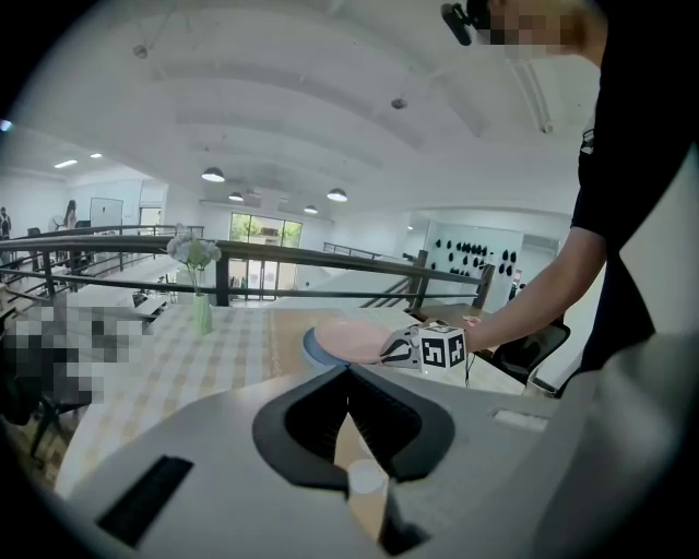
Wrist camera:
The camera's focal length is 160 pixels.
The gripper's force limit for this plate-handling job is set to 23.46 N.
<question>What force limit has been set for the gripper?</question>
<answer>23.46 N</answer>
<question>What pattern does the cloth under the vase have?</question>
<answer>Checkered</answer>
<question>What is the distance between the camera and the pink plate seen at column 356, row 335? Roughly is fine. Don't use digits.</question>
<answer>Fifty-one centimetres.</answer>
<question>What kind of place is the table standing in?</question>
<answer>It stands beside a railing in a bright, open indoor space with a white ceiling.</answer>
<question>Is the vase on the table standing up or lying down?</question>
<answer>The vase is standing upright.</answer>
